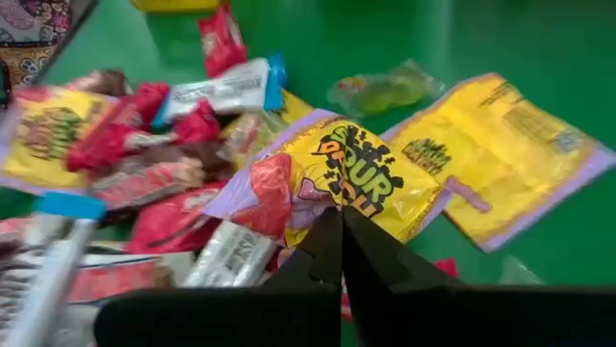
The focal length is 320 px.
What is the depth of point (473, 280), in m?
0.14
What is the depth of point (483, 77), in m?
0.18
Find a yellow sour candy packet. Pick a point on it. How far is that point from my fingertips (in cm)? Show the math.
Where the fingertips would meet: at (338, 225), depth ≈ 10.9 cm
Yellow sour candy packet: at (507, 155), depth ≈ 15.8 cm
Forward = object depth − fingertip depth = 15.8 − 10.9 = 4.9 cm
Right of the fingertips ≈ 9.1 cm
Down from the fingertips ≈ -2.7 cm
Straight-line distance = √(forward² + right² + down²) = √(4.9² + 9.1² + (-2.7)²) = 10.7 cm
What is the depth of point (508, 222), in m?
0.15
